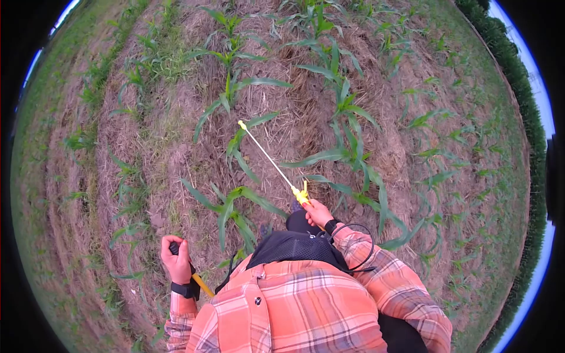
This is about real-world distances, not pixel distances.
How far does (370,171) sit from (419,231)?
108.7 cm

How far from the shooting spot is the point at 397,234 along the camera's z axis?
121.2 centimetres

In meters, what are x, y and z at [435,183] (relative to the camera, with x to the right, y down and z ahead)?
(1.169, 0.019, 1.032)

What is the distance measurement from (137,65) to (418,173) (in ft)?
8.051

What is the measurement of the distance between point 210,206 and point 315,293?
77.3 cm

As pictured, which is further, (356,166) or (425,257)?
(425,257)

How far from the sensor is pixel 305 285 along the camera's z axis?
0.724ft

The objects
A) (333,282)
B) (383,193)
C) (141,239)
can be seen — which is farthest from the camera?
(141,239)

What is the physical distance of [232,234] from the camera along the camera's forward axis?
3.613 feet

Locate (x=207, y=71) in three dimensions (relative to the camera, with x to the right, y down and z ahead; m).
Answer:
(-0.576, -0.829, 1.096)

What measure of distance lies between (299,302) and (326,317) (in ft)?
0.137

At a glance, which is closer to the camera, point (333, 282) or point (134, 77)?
point (333, 282)

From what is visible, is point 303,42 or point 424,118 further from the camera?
point 424,118

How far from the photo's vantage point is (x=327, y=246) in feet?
1.196

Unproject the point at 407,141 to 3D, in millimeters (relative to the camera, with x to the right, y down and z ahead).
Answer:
(1140, -366, 1360)

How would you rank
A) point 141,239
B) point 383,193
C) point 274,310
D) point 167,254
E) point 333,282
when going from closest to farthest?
point 274,310 < point 333,282 < point 167,254 < point 383,193 < point 141,239

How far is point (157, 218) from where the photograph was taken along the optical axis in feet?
3.264

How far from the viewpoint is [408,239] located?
85.1 centimetres

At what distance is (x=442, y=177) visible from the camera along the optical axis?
96.7 centimetres

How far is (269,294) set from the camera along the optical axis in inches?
8.37

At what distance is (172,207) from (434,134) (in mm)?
2512

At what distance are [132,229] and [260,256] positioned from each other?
106.7cm

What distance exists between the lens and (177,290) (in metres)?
0.290
